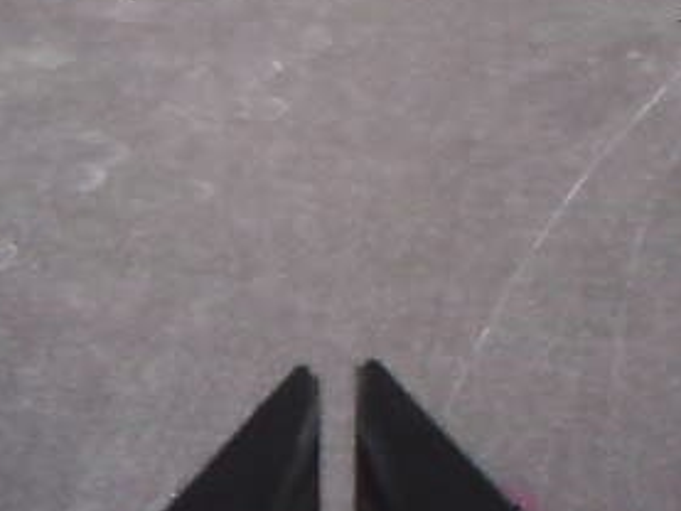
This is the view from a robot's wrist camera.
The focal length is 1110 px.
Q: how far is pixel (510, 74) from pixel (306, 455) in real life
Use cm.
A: 33.1
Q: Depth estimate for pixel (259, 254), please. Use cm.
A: 32.7
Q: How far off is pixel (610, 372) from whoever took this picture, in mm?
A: 298
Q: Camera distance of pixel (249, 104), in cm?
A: 39.1
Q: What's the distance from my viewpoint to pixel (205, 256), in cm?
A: 32.5
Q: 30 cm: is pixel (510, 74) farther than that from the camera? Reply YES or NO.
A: YES.
